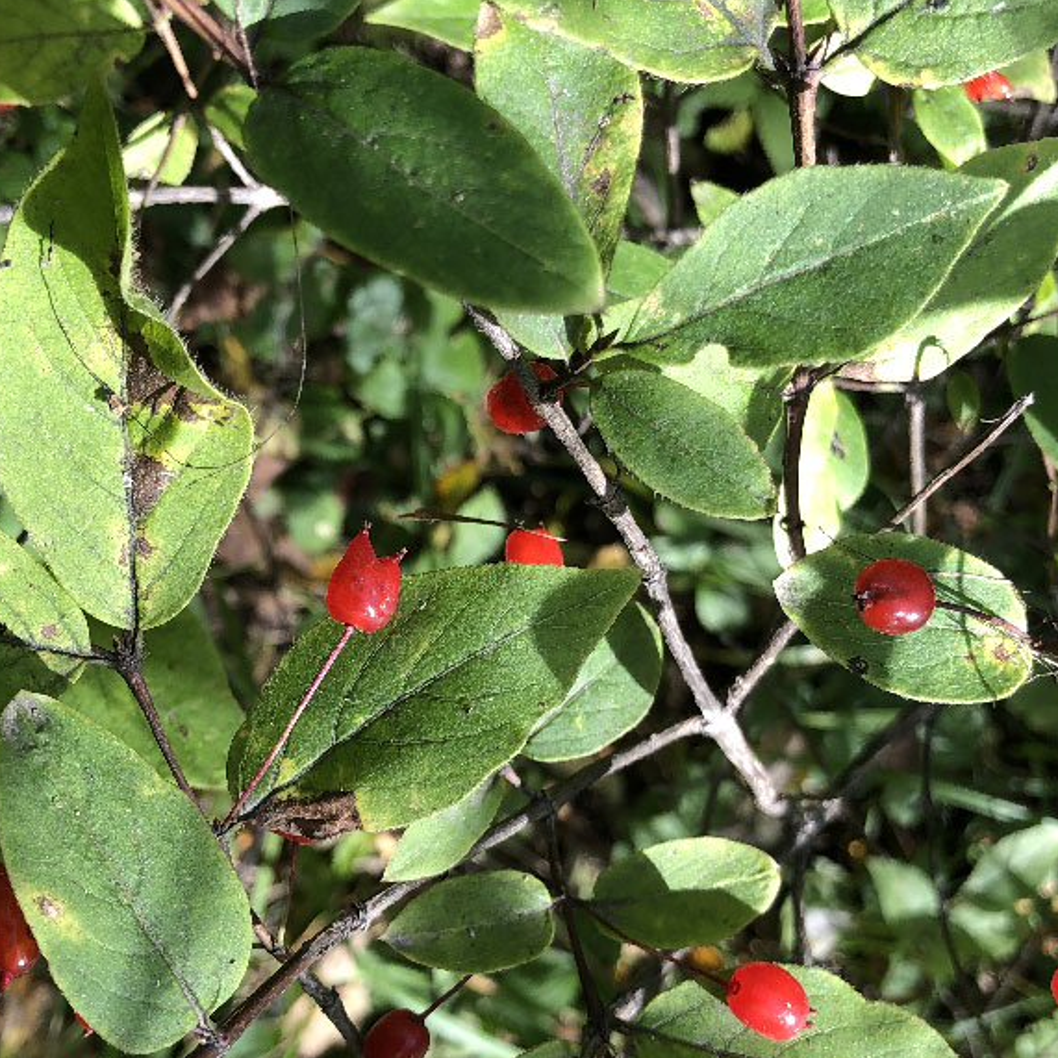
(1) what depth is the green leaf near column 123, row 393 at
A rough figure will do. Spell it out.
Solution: fourteen centimetres
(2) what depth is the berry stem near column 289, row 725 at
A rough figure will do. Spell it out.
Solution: fifteen centimetres
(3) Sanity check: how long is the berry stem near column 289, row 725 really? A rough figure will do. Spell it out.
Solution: two centimetres
